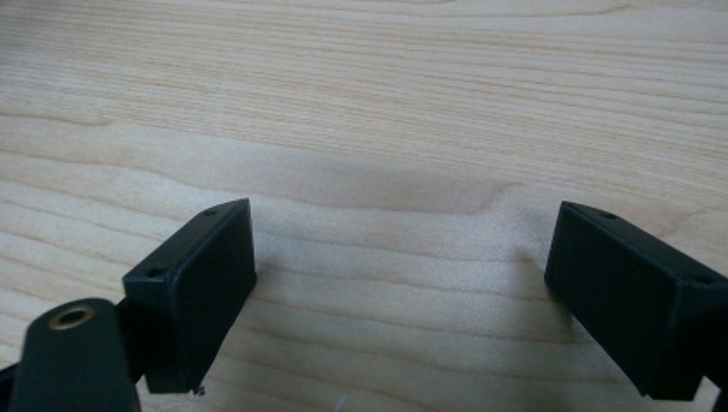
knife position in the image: Not in frame
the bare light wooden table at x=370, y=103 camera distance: 146 millimeters
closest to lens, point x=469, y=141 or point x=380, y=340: Point x=380, y=340
